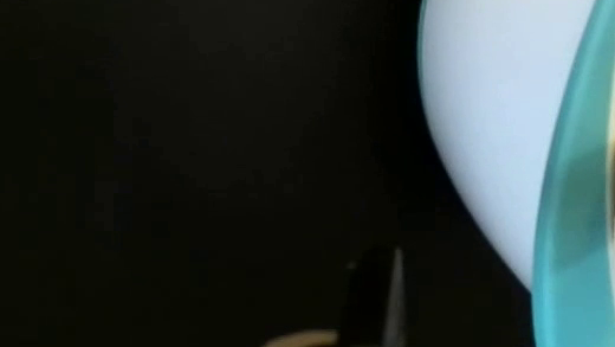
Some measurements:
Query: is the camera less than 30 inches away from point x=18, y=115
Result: Yep.
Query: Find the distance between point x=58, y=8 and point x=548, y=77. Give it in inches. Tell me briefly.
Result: Somewhere around 6.0 inches.
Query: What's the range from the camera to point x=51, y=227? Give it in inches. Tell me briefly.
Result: 11.6 inches or so.
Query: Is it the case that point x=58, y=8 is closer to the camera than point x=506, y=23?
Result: Nope.
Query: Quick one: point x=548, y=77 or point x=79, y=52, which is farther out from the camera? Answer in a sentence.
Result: Point x=79, y=52 is more distant.
